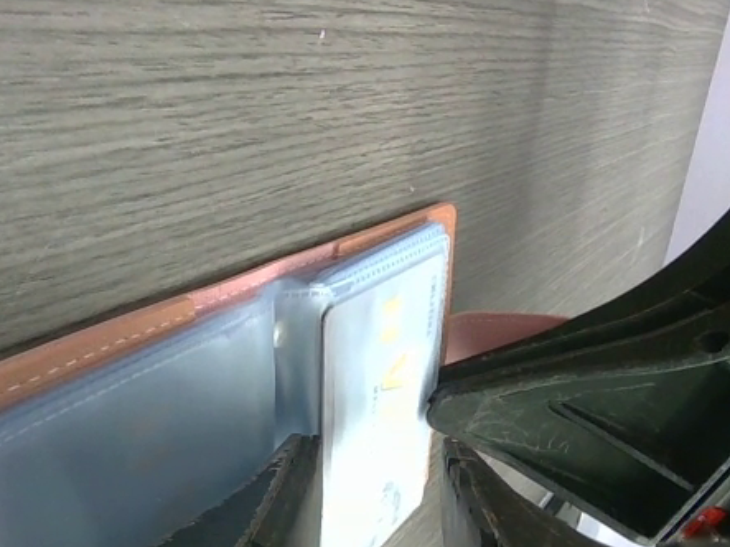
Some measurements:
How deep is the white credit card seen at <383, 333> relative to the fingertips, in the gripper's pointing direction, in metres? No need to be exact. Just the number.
0.03
